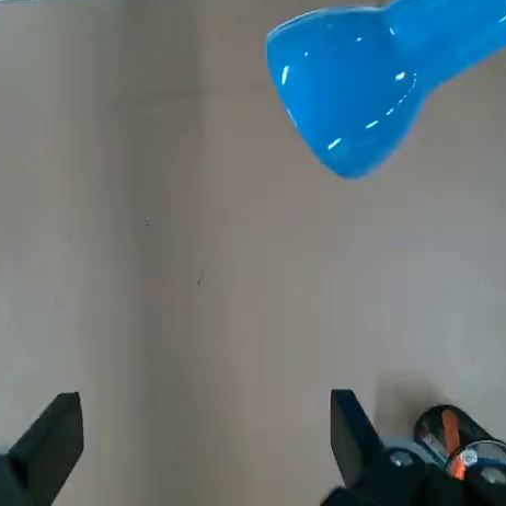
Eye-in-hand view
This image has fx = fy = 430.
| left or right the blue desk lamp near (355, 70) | right |
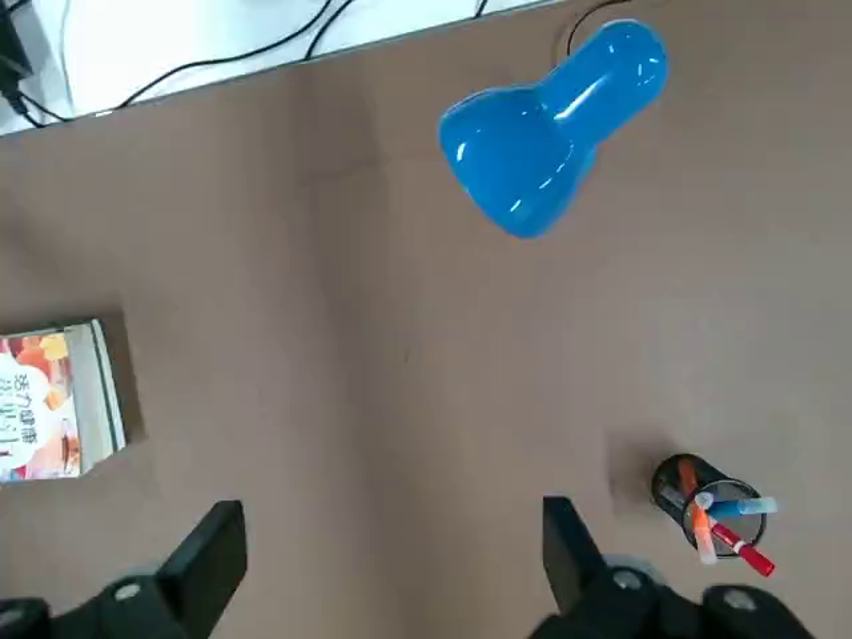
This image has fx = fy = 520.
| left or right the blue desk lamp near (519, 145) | right |
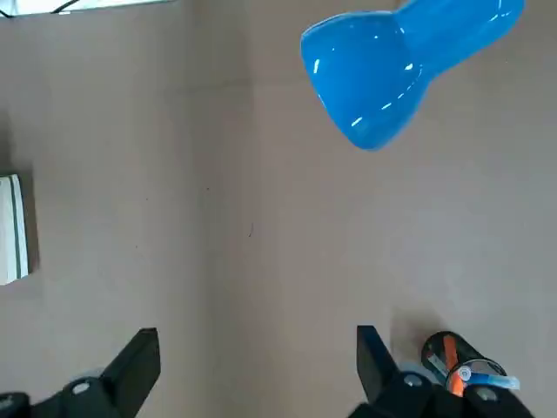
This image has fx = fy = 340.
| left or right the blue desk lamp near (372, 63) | right |
